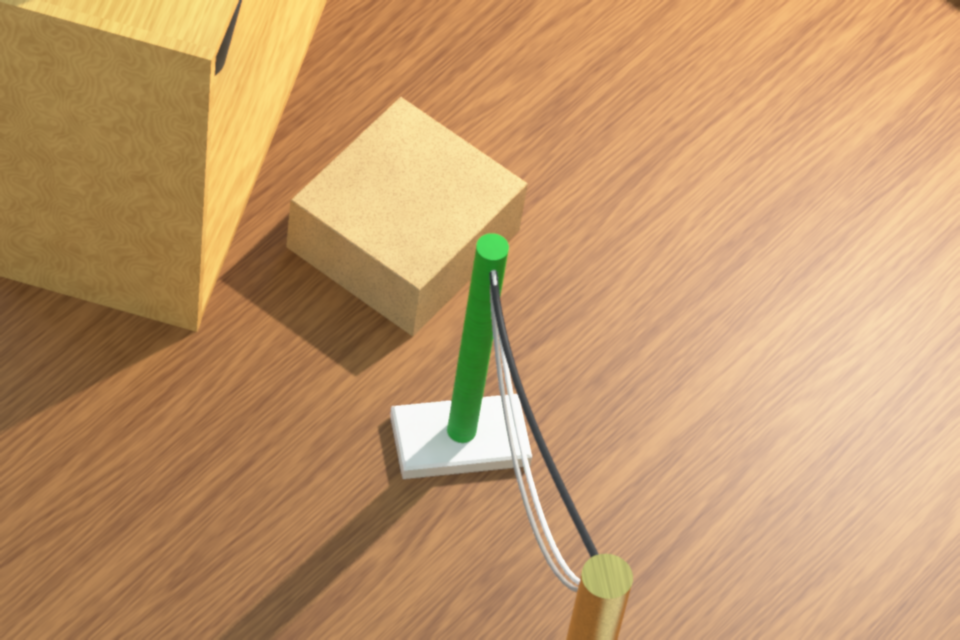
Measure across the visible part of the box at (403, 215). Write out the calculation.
Real span ~ 13.7 cm
Edge pixels: (350, 291), (459, 137)
Apparent span = sqrt((459 - 350)**2 + (291 - 137)**2) = 189 px
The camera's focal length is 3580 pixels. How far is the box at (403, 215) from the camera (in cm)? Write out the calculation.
Distance = focal length * real span / apparent span = 3580 * 13.7 / 189 = 259.5 cm
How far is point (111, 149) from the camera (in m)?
2.386
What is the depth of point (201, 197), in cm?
240.2
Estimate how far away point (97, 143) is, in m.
2.385
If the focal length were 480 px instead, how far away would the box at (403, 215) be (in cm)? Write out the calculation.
Distance = focal length * real span / apparent span = 480 * 13.7 / 189 = 34.8 cm
